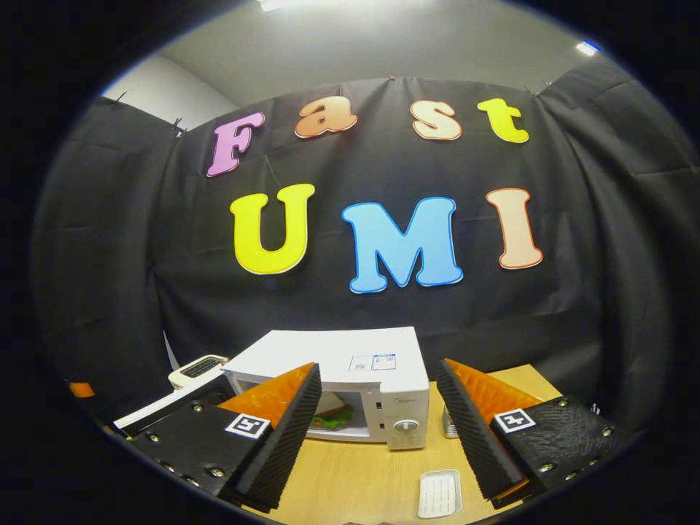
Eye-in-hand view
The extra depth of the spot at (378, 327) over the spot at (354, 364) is 28.2cm.
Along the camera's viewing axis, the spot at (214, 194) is 76.1cm out.
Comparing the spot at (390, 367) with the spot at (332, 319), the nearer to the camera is the spot at (390, 367).
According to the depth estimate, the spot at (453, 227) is 66.6cm from the camera.
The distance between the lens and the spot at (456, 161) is 65.9cm.
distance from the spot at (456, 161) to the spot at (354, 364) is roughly 74.3cm
